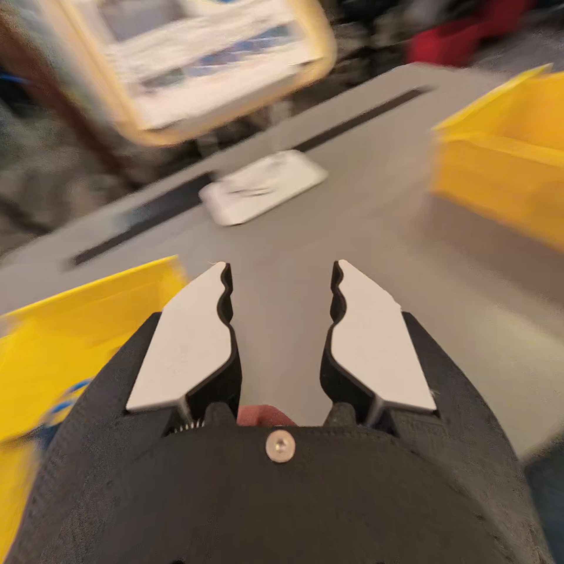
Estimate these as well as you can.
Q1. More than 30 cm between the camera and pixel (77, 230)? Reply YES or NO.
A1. YES

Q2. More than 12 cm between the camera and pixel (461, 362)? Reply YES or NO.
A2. YES

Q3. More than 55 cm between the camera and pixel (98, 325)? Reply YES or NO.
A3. NO

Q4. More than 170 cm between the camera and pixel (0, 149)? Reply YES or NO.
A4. YES

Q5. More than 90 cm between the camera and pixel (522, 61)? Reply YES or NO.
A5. YES

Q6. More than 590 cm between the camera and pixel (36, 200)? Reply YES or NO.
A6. NO

